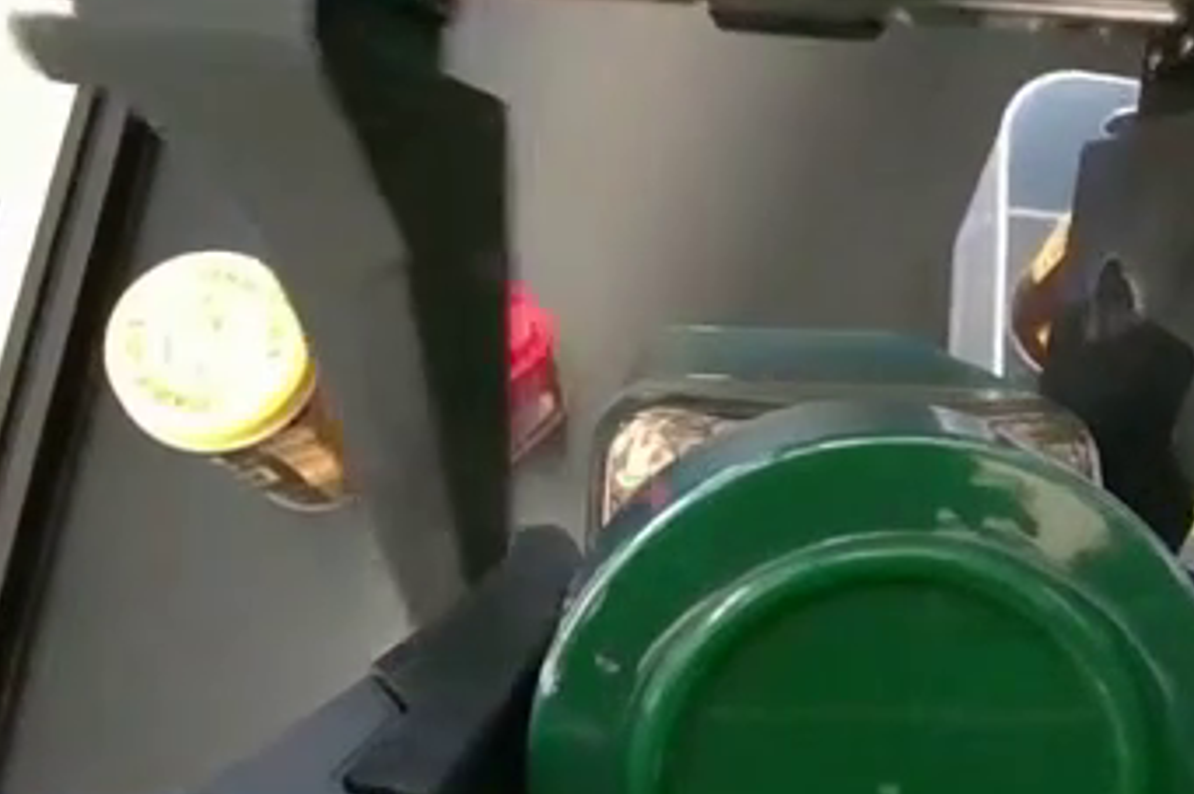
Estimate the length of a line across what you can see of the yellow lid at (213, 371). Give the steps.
Real span ≈ 4.9 cm
Opposite edges: (162, 268), (249, 443)
Apparent span = sqrt((249 - 162)^2 + (443 - 268)^2) = 195 px
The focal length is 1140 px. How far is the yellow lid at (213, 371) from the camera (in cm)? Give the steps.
Depth = focal length * real span / apparent span = 1140 * 4.9 / 195 = 28.6 cm
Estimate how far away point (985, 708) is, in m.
0.07
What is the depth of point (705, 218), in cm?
41.8
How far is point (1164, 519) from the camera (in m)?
0.11
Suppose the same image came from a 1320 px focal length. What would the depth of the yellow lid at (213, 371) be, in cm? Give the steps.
Depth = focal length * real span / apparent span = 1320 * 4.9 / 195 = 33.2 cm
